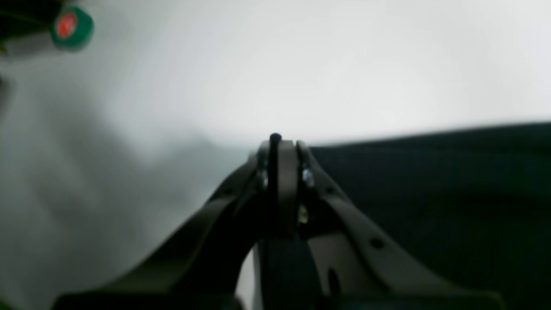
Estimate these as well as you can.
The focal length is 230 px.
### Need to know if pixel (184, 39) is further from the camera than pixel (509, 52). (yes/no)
yes

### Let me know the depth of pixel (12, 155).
roughly 300 mm

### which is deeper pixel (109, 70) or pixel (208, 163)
pixel (109, 70)

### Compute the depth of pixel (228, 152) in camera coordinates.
roughly 236 mm

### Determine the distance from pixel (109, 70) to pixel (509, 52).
roughly 400 mm

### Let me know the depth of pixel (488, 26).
roughly 189 mm

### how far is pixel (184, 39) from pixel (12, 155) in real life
roughly 279 mm

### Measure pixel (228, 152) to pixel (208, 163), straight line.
roughly 24 mm

